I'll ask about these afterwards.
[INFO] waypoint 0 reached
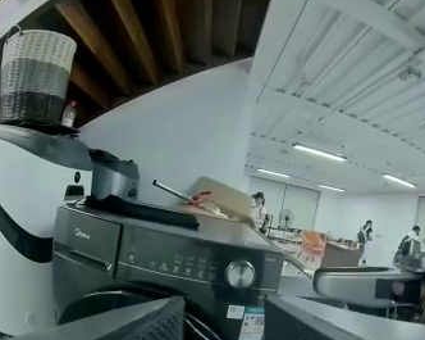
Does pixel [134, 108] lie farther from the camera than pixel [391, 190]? no
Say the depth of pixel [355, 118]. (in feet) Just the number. 8.6
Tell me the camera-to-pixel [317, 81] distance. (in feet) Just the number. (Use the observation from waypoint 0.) 7.1
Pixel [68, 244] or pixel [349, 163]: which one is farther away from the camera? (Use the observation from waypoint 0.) pixel [349, 163]
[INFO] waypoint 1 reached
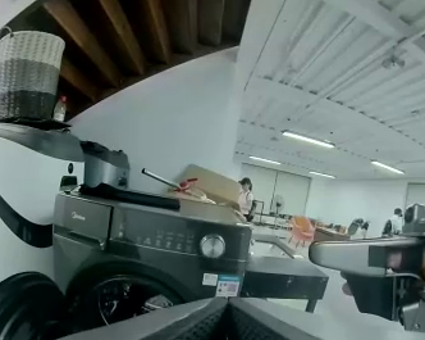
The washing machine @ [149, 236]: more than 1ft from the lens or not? yes
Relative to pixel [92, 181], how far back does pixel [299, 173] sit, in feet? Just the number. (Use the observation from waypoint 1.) 17.1
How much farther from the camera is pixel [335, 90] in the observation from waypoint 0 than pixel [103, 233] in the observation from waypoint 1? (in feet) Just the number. 5.7
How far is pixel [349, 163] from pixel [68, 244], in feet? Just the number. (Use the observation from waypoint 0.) 18.6
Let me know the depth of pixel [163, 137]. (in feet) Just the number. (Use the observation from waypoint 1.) 6.4
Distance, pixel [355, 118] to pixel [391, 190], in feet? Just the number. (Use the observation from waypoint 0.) 14.8
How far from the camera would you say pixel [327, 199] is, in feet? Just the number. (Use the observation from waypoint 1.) 21.8
